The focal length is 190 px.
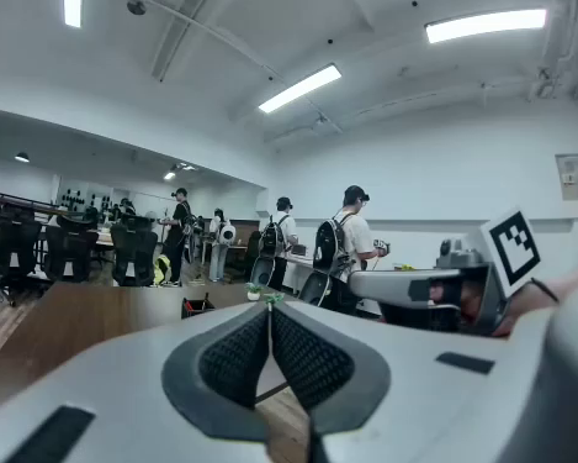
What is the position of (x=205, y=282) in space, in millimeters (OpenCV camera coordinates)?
(-1629, 1037, 3426)

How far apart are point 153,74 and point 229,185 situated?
10.963 ft

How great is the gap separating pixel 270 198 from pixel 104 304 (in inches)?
143.23

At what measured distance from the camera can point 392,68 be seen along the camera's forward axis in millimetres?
1767

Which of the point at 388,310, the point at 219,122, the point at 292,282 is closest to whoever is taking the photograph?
the point at 388,310

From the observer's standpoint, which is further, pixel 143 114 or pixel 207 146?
pixel 207 146

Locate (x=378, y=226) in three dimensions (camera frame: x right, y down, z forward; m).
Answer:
(1.397, -0.055, 2.794)

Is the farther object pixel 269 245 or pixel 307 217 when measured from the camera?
pixel 307 217

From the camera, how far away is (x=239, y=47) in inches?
58.14

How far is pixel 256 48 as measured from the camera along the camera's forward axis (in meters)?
1.698

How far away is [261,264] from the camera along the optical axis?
8.385ft

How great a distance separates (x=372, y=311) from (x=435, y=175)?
85.47 inches

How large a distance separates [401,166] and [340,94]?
56.77 inches

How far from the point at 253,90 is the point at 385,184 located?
8.662ft

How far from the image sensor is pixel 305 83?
1748 millimetres

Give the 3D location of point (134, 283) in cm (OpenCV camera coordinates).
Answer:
(-161.5, 60.9, 158.5)

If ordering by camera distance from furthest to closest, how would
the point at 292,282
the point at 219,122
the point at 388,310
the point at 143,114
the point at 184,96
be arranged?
the point at 292,282
the point at 219,122
the point at 184,96
the point at 143,114
the point at 388,310

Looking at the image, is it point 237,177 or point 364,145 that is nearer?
point 364,145

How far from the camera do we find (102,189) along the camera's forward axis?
3750 millimetres

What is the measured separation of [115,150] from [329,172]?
544.1 cm

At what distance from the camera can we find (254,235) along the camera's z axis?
4.067 metres

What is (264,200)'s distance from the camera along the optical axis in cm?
401.3

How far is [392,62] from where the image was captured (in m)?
1.674
